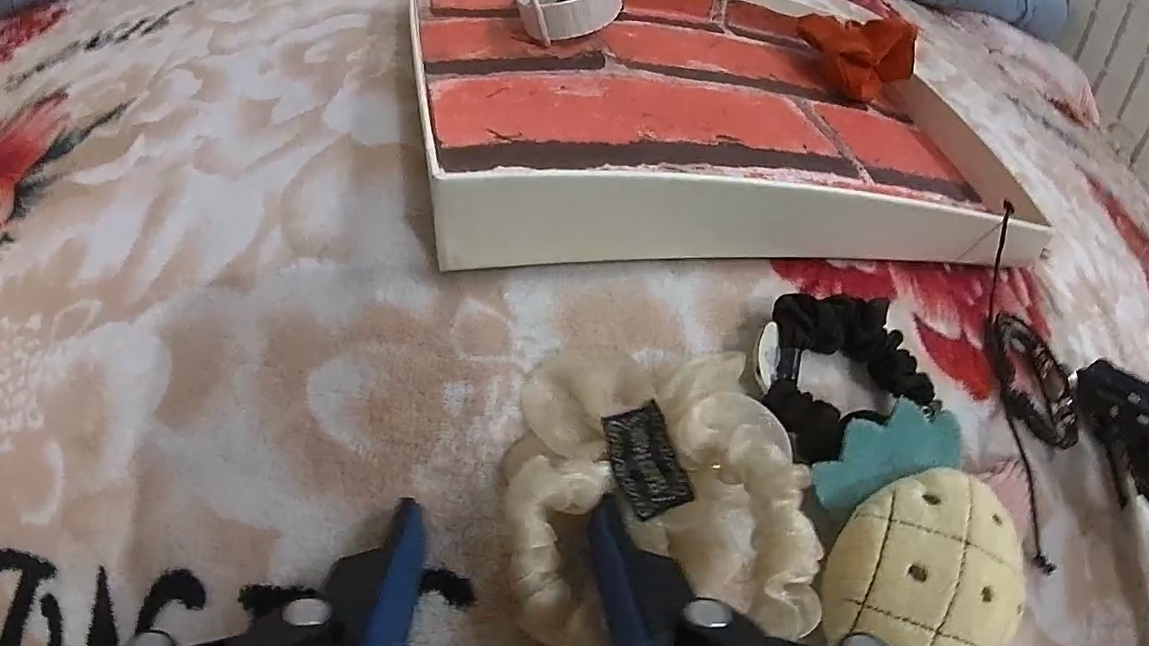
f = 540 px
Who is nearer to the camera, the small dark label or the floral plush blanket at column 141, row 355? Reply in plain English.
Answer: The small dark label is nearer.
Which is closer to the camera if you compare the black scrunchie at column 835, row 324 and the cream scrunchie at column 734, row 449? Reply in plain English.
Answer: It looks like the cream scrunchie is nearer.
